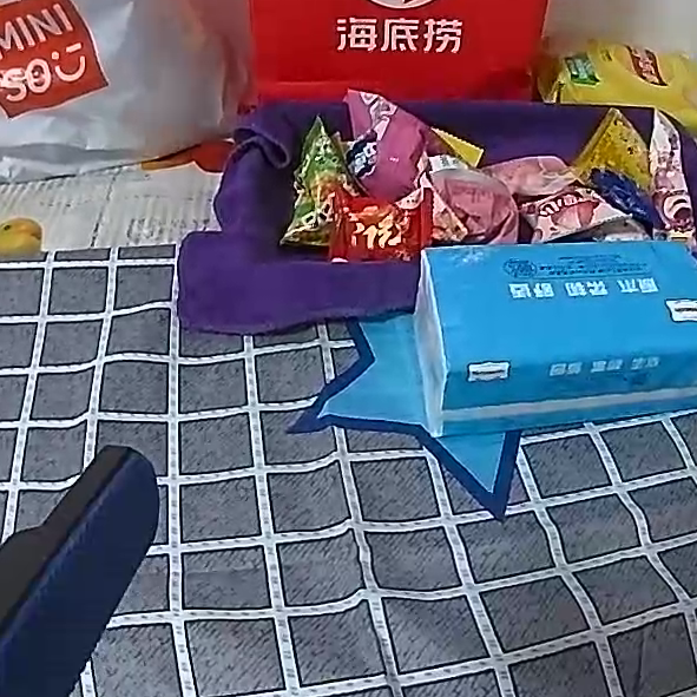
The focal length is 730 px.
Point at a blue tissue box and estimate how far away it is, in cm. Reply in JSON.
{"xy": [576, 334], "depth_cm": 33.6}
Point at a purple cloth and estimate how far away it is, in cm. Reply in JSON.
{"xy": [275, 281], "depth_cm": 38.3}
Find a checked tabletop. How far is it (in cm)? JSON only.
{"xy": [346, 611], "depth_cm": 26.8}
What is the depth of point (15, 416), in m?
0.327
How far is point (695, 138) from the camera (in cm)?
64.4
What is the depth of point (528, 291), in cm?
35.3
